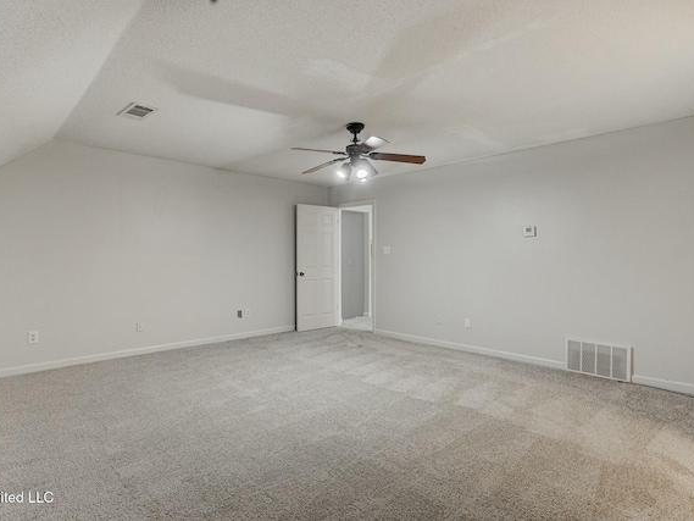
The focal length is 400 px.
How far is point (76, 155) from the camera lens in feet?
14.5

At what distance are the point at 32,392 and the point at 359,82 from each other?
3.91 m

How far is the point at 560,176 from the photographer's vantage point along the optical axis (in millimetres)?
4475

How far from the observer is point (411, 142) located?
173 inches

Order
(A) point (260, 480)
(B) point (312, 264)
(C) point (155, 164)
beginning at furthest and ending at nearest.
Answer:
(B) point (312, 264)
(C) point (155, 164)
(A) point (260, 480)

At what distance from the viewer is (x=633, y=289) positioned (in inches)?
158

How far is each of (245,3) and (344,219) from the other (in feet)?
20.2

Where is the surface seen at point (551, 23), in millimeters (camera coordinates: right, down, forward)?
(1119, -1294, 2205)

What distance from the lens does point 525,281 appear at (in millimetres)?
4765

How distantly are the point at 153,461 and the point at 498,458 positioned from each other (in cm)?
212

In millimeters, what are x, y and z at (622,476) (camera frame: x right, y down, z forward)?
(1580, 1240, 2324)

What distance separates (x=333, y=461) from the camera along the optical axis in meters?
2.43

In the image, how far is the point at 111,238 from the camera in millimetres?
4711

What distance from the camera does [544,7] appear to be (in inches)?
80.8

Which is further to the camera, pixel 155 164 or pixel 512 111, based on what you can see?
pixel 155 164

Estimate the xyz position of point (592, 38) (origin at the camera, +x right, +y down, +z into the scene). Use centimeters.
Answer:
(143, -130, 236)

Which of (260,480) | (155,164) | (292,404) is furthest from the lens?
(155,164)

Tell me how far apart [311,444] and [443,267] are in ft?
11.4

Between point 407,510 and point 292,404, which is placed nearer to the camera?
point 407,510

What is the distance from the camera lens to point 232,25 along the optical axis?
2.16m

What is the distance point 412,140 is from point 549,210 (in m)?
1.75

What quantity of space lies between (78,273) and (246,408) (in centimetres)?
277
